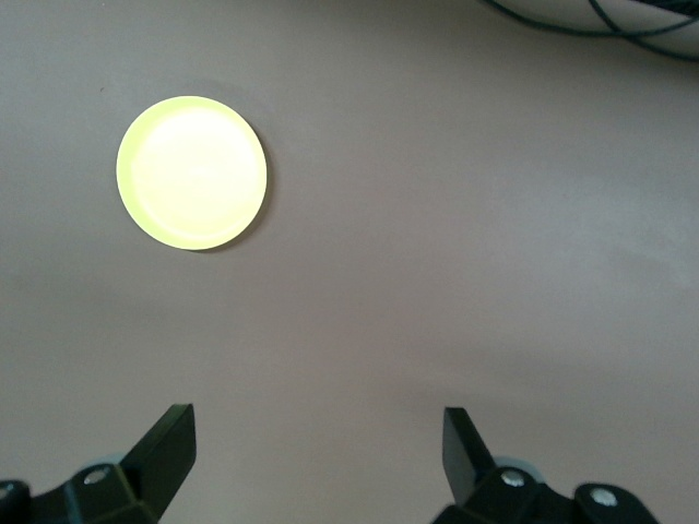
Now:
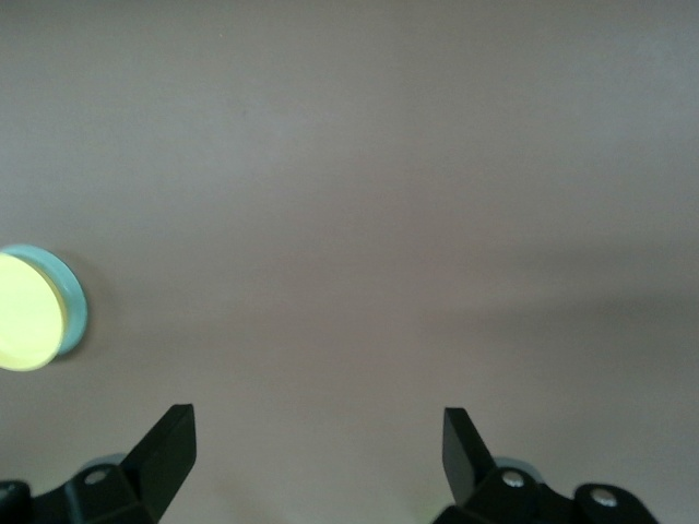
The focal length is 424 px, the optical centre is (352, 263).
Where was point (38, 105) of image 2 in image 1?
out of view
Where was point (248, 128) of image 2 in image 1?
[100, 109]
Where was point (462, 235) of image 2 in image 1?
[279, 291]
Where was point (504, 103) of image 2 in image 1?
[354, 179]
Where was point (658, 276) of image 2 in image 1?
[446, 389]
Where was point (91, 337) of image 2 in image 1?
out of view
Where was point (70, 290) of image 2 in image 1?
out of view
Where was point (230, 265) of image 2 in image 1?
[31, 242]
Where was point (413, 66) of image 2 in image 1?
[282, 113]
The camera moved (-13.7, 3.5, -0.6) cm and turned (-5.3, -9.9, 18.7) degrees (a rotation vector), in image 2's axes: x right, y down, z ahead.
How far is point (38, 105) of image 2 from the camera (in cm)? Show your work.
In image 1: out of view, so can't triangulate
Depth by eye ~ 59.7 cm
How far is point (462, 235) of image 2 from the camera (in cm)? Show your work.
In image 1: (279, 291)
Lens distortion: small
With the camera's turn undone = (279, 291) rotated by (5.3, 9.9, -18.7) degrees = (358, 262)
Shift in x = 358 - 462 = -104 px
Pixels from centre = 358 - 352 = 6 px
Depth = (focal length * move right - pixels from centre * move ahead) / shift = (424 * (-13.7) - 6 * (-0.6)) / (-104) = (-5808.8 - (-3.6)) / (-104) = -5805.2 / (-104) = 55.8 cm
